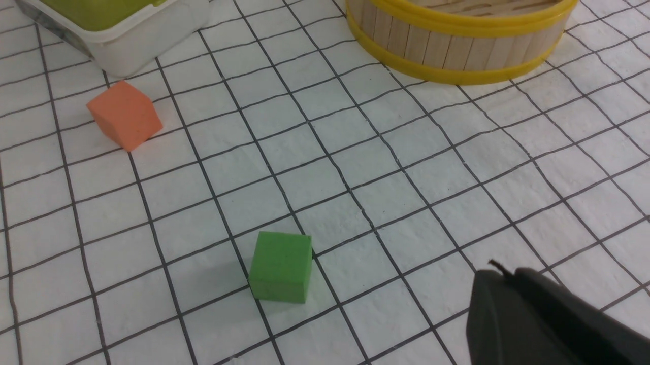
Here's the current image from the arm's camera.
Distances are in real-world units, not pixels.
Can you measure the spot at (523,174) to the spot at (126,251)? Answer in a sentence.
In the real scene, the spot at (523,174) and the spot at (126,251) are separated by 31.6cm, point to point.
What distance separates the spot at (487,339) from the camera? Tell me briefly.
The spot at (487,339) lies at roughly 10.1cm from the camera.
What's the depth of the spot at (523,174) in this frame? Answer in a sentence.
Judging by eye, the spot at (523,174) is 38.1cm from the camera.
